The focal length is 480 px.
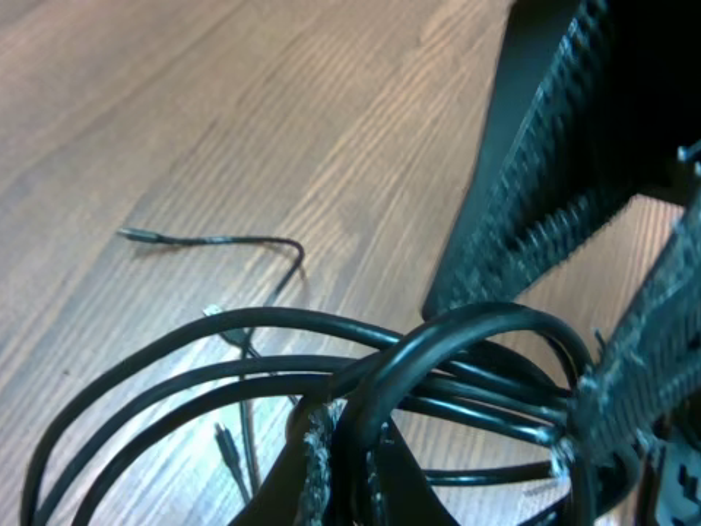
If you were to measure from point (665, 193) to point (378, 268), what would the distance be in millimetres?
307

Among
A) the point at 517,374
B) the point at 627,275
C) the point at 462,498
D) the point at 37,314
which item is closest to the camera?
the point at 517,374

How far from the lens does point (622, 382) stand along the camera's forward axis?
7.1cm

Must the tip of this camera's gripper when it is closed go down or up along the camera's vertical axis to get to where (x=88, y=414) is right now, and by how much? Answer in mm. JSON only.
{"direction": "down", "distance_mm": 76}

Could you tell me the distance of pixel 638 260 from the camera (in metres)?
0.469

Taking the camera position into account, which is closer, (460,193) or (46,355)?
(46,355)

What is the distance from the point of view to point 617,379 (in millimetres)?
71

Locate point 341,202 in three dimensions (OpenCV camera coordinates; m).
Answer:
(-0.009, -0.058, 0.457)

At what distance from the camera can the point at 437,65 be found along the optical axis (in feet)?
1.846

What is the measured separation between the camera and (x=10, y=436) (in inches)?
13.10

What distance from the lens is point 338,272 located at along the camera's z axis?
1.384 feet

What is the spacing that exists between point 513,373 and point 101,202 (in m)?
0.423

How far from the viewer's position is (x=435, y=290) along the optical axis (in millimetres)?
98

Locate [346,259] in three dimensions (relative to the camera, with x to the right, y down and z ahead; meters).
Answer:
(-0.003, -0.003, 0.429)

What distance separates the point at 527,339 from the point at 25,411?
0.400 meters

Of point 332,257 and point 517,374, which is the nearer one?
point 517,374

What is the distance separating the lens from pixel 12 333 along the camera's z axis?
1.195ft

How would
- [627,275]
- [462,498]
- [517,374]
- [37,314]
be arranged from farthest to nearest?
[627,275] → [37,314] → [462,498] → [517,374]

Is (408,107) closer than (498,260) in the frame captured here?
No

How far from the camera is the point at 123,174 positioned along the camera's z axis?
1.444ft

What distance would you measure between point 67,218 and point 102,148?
0.263ft

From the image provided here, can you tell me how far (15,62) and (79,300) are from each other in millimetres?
286

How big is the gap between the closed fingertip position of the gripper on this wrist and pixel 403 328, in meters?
0.314

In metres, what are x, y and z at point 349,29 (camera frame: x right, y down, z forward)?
(-0.001, -0.281, 0.572)

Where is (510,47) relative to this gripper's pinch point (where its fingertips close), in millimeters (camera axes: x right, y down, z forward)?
(33, -79, 4)

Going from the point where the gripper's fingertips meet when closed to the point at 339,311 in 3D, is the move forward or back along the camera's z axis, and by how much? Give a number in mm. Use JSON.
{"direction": "forward", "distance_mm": 310}

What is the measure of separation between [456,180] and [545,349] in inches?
7.40
